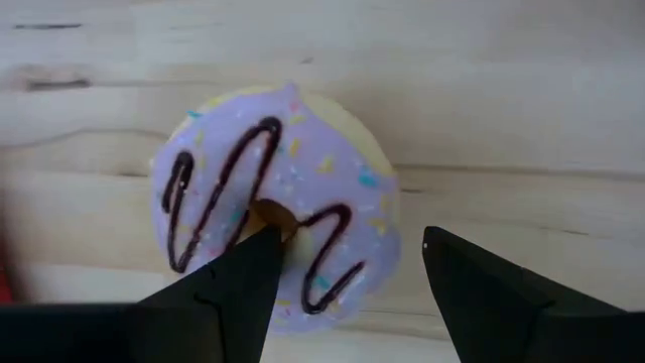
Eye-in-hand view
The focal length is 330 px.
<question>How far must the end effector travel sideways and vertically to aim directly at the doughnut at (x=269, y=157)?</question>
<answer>Left by 3 cm / up by 3 cm</answer>
